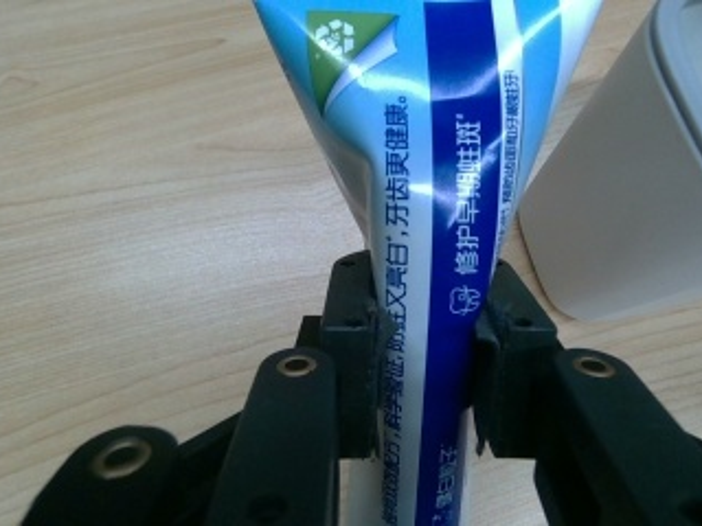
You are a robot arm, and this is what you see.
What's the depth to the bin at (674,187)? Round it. By my estimate, the bin at (674,187) is 11 centimetres from the camera.
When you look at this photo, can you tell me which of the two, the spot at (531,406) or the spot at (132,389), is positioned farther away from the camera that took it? Comparing the spot at (531,406) with the spot at (132,389), the object at greater depth is the spot at (132,389).
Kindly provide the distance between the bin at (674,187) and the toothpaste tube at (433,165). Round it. distance from the bin at (674,187) to the toothpaste tube at (433,165) is roughly 8 centimetres
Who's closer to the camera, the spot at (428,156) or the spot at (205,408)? Of the spot at (428,156) and the spot at (205,408), the camera is closer to the spot at (428,156).
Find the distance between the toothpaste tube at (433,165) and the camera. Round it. The estimated depth of the toothpaste tube at (433,165) from the camera is 7 centimetres.
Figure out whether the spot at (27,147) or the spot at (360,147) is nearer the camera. From the camera's viewpoint, the closer of the spot at (360,147) and the spot at (27,147) is the spot at (360,147).
